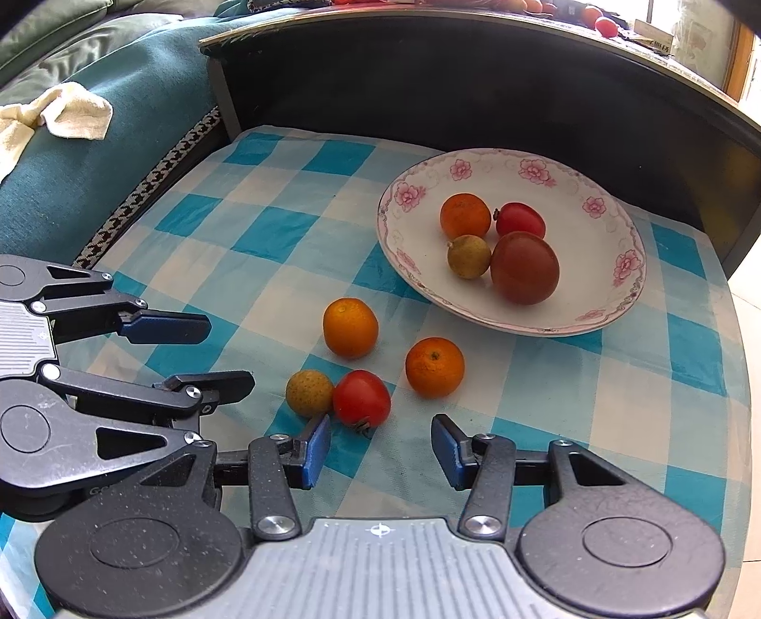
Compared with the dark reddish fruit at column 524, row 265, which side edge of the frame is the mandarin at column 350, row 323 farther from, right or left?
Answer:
Right.
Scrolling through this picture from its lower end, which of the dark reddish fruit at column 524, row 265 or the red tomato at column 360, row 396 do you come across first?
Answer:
The red tomato.
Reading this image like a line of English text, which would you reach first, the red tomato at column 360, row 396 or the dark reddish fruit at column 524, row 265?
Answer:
The red tomato.
